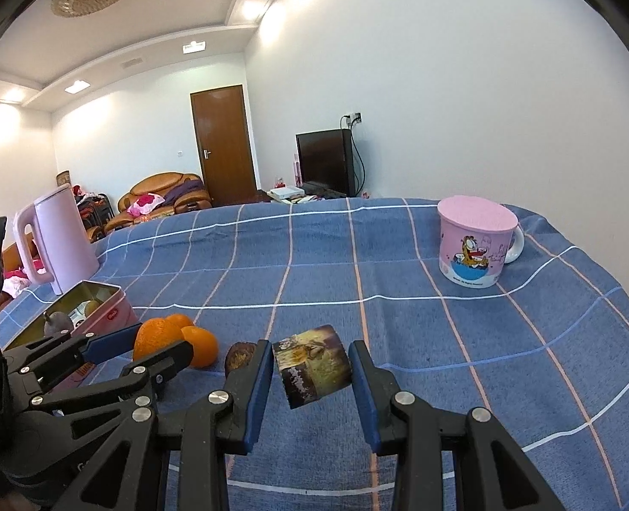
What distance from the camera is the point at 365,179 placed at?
166.5 centimetres

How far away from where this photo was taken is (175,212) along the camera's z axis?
9.377 feet

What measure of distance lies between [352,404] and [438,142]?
1.220m

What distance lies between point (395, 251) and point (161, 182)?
3.977 meters

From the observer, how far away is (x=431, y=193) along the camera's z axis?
1186 mm

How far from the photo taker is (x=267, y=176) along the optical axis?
3.863 metres

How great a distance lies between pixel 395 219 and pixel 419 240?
46mm

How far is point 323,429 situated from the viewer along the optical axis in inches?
5.54

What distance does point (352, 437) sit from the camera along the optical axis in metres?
0.133

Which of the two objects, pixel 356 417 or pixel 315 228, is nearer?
pixel 356 417

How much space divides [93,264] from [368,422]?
0.628 meters

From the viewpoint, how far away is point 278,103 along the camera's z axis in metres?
2.670

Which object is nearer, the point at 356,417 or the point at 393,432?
the point at 393,432

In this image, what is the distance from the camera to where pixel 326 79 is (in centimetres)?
168.8

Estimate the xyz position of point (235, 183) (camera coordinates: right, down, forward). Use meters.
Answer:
(-1.341, -1.250, 4.259)

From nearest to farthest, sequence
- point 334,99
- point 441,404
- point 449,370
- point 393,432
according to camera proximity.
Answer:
point 393,432 → point 441,404 → point 449,370 → point 334,99

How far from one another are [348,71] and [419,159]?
834 millimetres

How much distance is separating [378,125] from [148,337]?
5.144 ft

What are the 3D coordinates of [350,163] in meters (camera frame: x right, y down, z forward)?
(0.220, -0.569, 1.538)

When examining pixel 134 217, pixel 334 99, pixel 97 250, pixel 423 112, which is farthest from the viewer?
pixel 134 217

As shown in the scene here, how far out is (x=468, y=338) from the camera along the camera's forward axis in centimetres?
19.9

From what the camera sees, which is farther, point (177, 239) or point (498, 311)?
point (177, 239)

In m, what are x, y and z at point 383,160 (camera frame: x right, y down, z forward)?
(0.405, -0.569, 1.450)
